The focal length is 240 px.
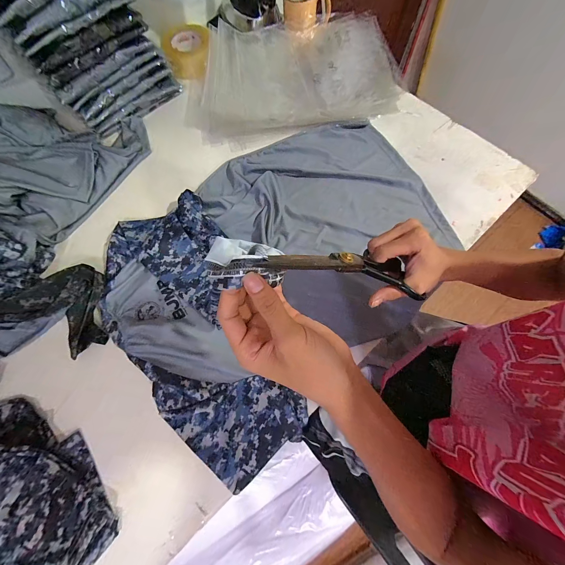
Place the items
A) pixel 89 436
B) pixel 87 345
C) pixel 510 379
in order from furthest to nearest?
pixel 87 345, pixel 89 436, pixel 510 379

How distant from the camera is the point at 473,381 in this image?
0.959 ft

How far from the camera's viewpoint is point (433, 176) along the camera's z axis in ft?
1.655

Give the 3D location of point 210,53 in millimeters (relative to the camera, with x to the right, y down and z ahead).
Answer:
(-164, -526, 561)

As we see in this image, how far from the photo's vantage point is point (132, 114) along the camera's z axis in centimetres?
57.7

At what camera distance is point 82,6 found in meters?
0.417

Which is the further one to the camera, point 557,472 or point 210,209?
point 210,209

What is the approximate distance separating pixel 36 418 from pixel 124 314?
0.199 m

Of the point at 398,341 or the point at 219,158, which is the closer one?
the point at 398,341

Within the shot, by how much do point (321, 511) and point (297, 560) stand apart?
20.7 cm

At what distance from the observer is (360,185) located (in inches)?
20.04

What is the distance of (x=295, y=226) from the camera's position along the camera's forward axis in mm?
492

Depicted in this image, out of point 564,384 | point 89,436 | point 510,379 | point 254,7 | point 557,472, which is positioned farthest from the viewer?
point 254,7

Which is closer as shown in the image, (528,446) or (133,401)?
(528,446)

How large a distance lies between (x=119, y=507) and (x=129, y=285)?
0.342m

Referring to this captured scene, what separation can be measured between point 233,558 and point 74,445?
36.18 inches

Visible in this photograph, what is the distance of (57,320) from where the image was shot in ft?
1.454

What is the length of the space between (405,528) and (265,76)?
801 millimetres

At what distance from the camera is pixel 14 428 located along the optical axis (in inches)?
14.74

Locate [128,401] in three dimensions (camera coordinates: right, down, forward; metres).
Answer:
(-0.248, 0.191, 0.393)

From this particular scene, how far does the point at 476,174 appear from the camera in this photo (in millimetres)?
501

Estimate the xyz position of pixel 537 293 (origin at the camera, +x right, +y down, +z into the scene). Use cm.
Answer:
(37.3, 1.6, 35.7)

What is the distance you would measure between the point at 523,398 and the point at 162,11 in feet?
3.484
